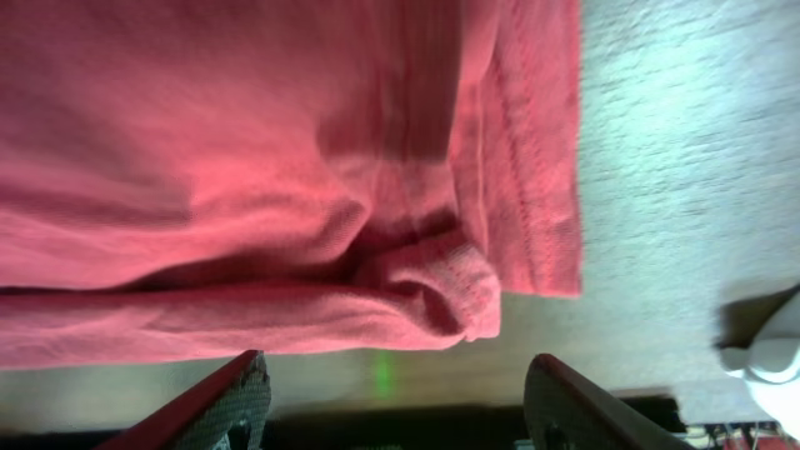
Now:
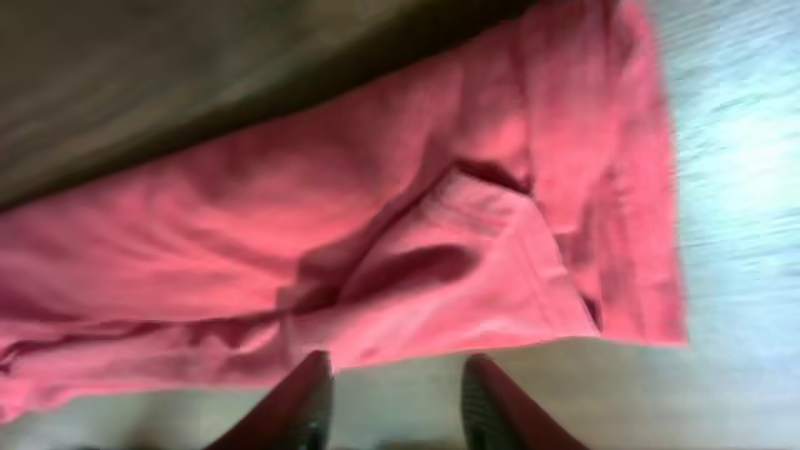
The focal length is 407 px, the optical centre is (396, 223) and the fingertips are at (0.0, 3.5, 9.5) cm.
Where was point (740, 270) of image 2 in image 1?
[647, 208]
